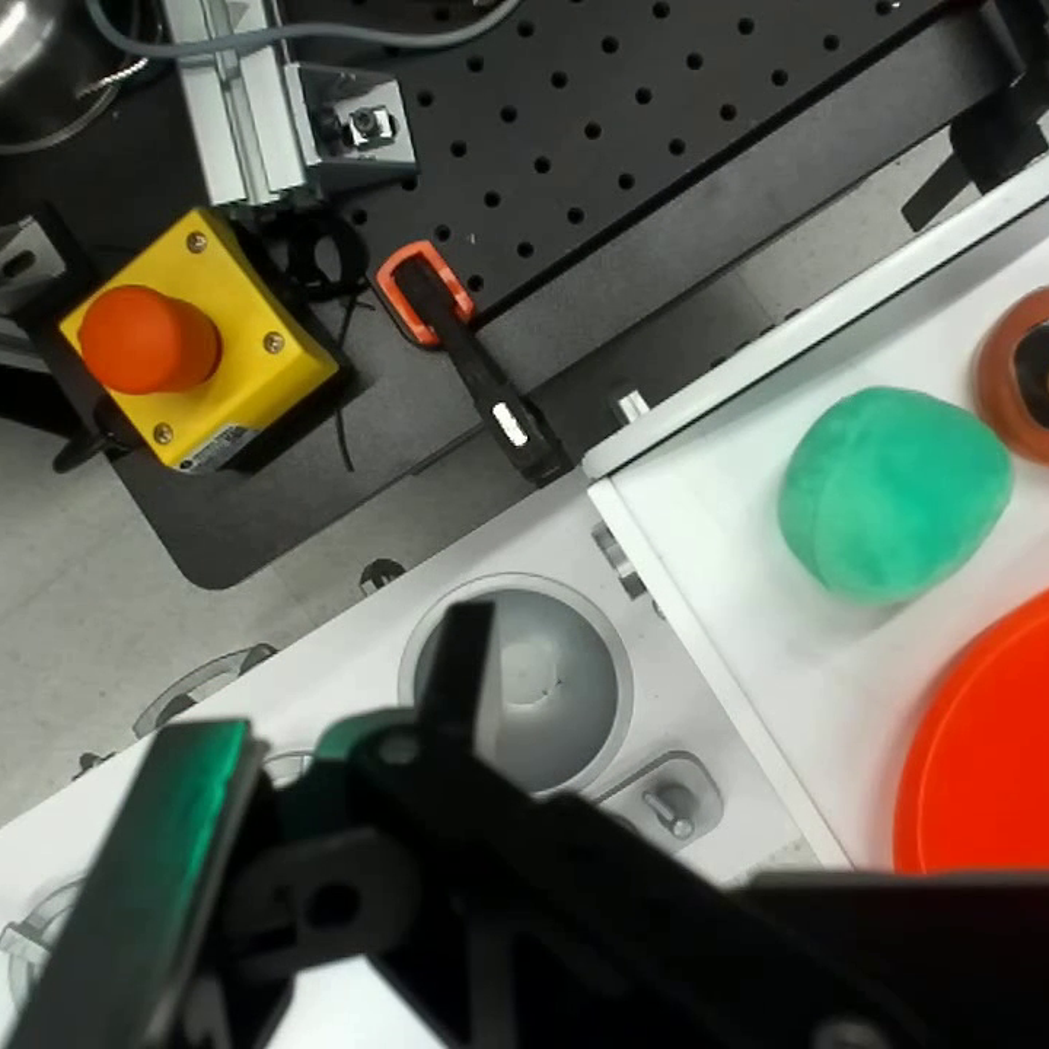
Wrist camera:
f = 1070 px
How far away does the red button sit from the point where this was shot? 36.7 centimeters.
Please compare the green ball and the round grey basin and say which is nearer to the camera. The green ball.
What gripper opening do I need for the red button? 4.1 centimeters.
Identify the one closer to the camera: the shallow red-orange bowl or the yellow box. The shallow red-orange bowl.
